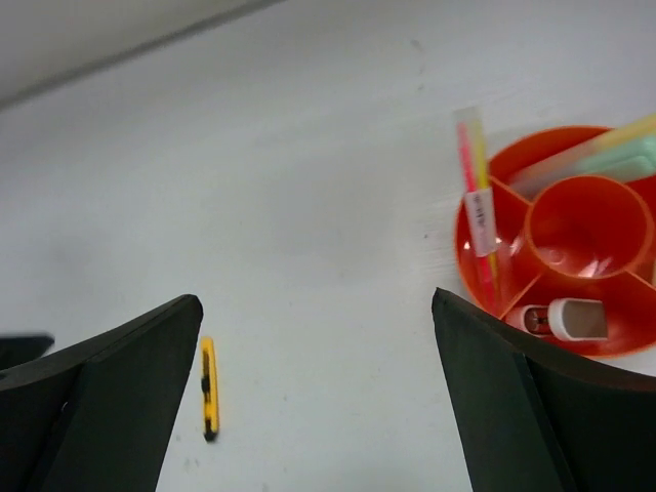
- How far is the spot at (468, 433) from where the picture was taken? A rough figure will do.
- 11 centimetres.
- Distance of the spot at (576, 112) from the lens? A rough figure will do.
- 35 centimetres.
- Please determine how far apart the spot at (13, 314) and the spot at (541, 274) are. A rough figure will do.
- 62 centimetres.
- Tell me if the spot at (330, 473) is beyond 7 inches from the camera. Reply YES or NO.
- YES.
